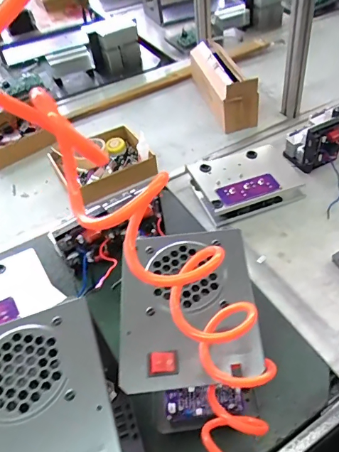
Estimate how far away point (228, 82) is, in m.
1.11
